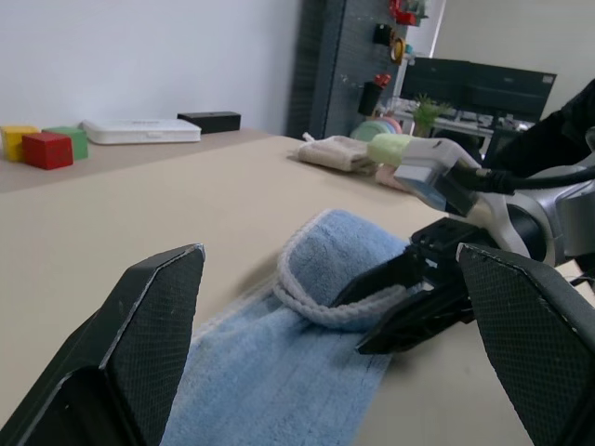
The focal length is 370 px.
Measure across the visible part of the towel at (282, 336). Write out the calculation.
Real span ≈ 10.9 cm
Edge pixels: (216, 317), (385, 367)
Span in pixels = √((385 - 216)² + (367 - 317)²) = 176 px
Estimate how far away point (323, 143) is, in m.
0.719
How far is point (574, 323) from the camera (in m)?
0.061
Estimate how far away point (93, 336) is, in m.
0.060
